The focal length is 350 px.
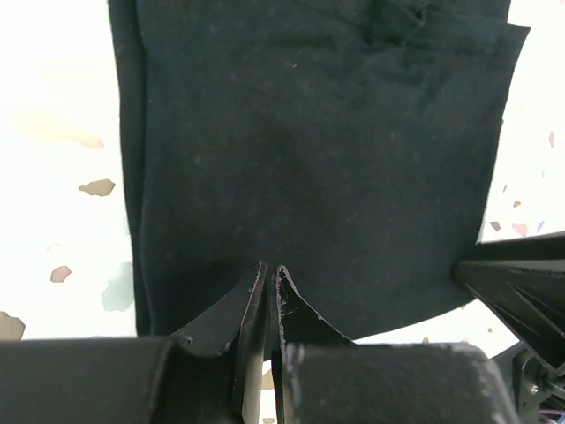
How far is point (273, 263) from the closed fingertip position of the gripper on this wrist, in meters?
0.032

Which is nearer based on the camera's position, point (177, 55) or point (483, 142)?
point (177, 55)

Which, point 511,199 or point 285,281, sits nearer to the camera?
point 285,281

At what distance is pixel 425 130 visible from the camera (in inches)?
8.34

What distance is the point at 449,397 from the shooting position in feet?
0.100

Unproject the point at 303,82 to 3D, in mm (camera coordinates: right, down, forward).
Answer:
(7, -65, 168)

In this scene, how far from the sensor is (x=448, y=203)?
0.237 meters

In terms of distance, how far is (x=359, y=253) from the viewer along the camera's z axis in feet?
0.677

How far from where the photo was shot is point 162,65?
0.466ft

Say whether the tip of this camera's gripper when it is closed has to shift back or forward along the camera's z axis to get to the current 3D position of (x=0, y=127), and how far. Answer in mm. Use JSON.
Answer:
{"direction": "back", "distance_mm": 22}

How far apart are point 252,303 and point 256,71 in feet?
0.356

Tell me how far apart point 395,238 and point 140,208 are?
151 mm

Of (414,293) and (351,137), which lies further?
(414,293)

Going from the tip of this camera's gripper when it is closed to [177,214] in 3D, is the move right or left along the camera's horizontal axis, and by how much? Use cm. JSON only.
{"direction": "left", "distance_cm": 4.2}

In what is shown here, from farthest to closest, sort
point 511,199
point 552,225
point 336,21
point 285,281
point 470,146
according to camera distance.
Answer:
point 552,225 → point 511,199 → point 470,146 → point 336,21 → point 285,281

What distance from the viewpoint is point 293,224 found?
0.601 feet

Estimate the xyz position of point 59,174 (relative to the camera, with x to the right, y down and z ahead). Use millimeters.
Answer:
(-92, -16, 137)

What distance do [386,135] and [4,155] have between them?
179 millimetres

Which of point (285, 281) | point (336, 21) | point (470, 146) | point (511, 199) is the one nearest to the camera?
point (285, 281)

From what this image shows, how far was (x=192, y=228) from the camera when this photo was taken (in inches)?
6.29

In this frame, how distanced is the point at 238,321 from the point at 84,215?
98 mm

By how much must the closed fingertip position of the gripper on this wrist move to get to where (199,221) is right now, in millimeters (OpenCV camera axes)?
(-33, -21, 13)

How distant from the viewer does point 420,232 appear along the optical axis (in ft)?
0.752

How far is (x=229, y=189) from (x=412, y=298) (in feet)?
0.513

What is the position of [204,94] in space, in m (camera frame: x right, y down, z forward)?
(-0.037, -0.053, 0.151)

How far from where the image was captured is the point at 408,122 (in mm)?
204

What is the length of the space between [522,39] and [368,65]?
0.431 feet
